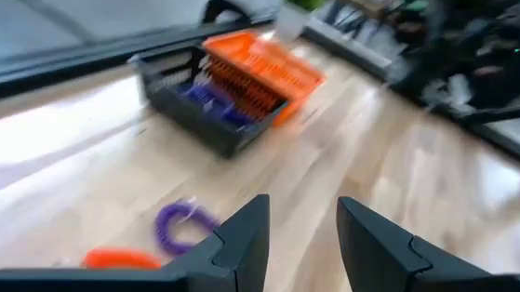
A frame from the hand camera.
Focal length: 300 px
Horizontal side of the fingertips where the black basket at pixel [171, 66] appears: left
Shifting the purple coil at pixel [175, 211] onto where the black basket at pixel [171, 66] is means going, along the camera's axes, 2 inches left, 6 inches up and 4 inches forward.
